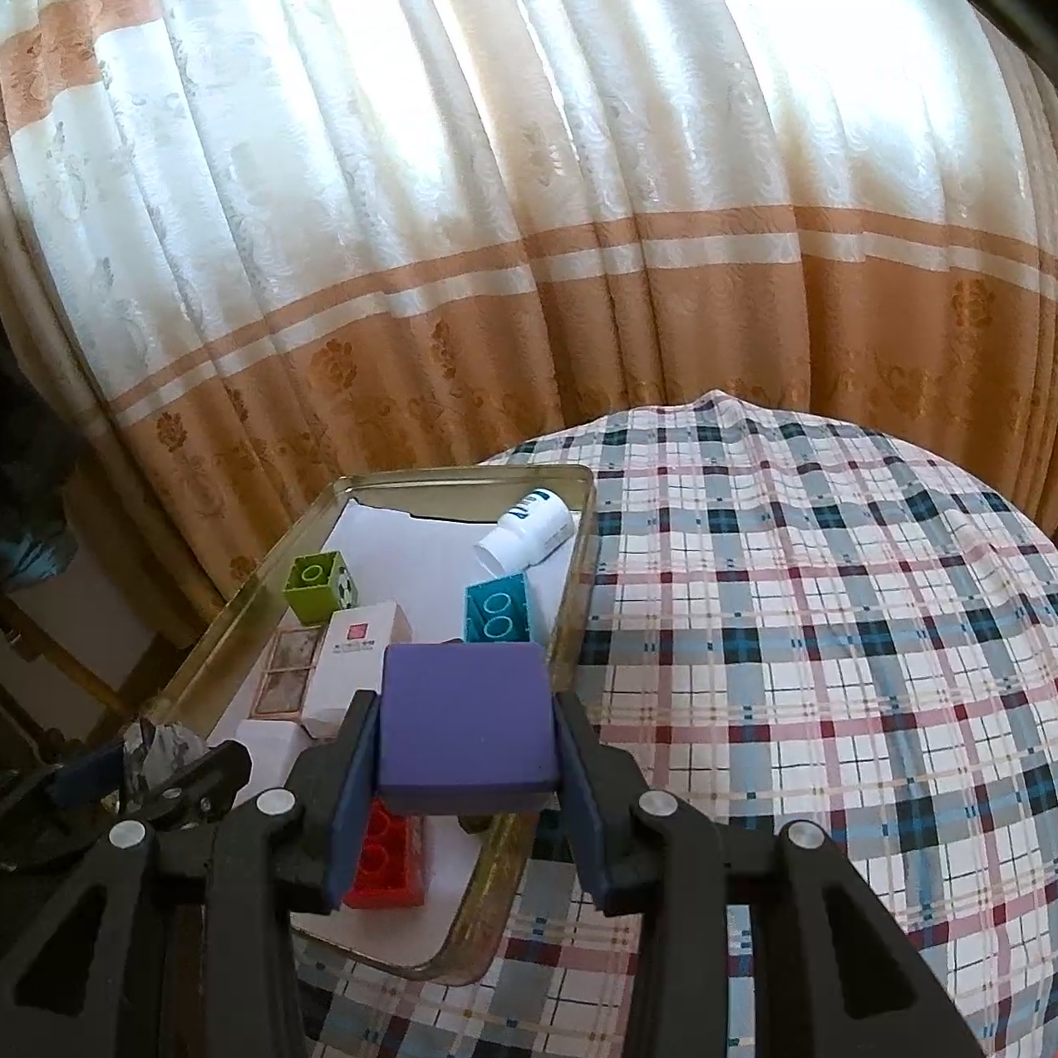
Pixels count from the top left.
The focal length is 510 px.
Of the metal tray and the purple block, the camera is farther from the metal tray.
The distance from the camera to the plaid cloth is 22.4cm.
The purple block is roughly 3.8cm across.
